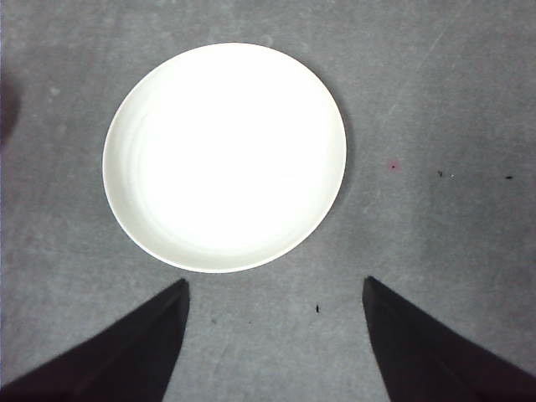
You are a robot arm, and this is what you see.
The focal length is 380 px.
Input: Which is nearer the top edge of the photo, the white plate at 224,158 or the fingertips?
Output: the white plate at 224,158
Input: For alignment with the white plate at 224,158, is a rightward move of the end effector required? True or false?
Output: false
